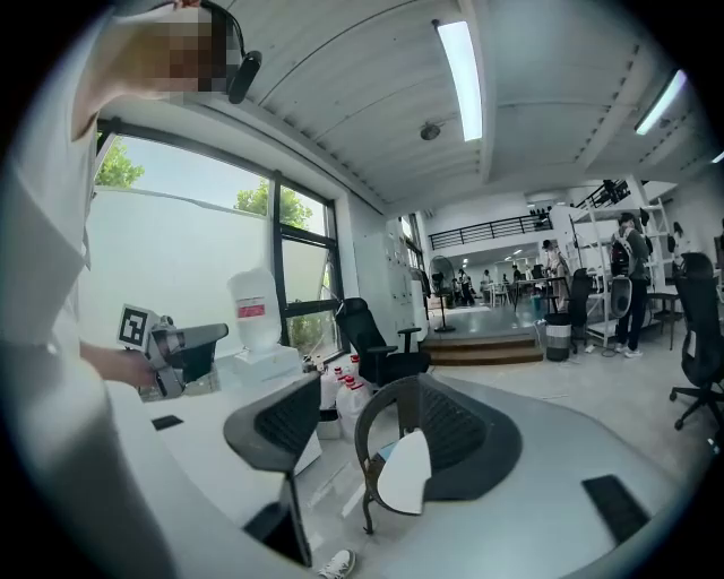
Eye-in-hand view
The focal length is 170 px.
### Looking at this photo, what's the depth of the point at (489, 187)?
7.1 feet

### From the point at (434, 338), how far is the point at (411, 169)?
9.1 feet

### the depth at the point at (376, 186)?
8.4 feet

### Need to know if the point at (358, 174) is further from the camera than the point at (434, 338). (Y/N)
N

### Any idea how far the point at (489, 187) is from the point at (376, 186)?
6.2 feet

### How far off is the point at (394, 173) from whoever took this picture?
7.4 feet

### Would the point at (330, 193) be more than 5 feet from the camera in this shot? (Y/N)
Y

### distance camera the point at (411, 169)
7.1 feet

